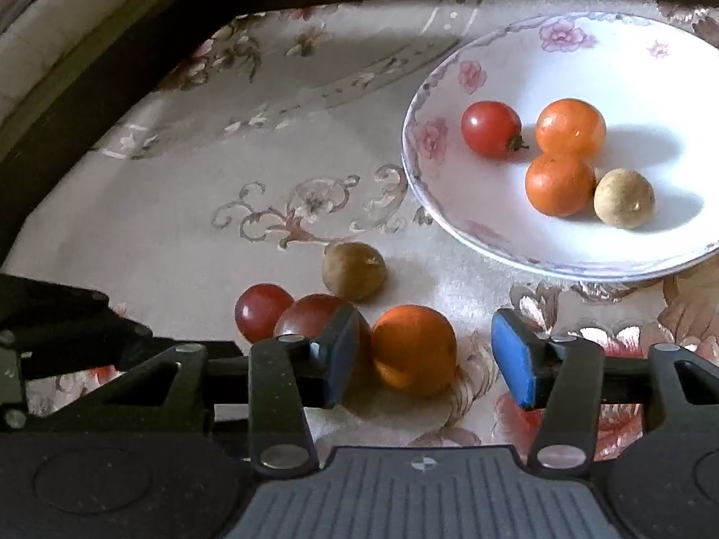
Would a 6 centimeters gap between the fingers be too small for the orange at 411,339? Answer: no
Moving the white plate at 690,121 toward the red tomato at 493,130: is that a move to the left or to the right in this view? Answer: left
Versus the brown fruit at 355,273, is the white plate at 690,121 further right or further left in the image? Answer: right
Would the red tomato at 493,130 turn out too wide for fingers spreading to 1.7 centimeters? Answer: yes
relative to the white plate at 690,121, is the orange at 411,339 left or right in the picture? Answer: left
